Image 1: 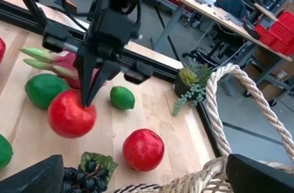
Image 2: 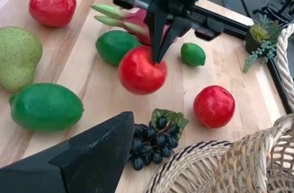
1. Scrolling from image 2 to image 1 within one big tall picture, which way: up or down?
Up.
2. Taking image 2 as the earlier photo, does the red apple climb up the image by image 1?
No.
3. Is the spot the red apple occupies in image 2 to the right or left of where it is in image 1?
Right.
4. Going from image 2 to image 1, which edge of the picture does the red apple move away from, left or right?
Right.
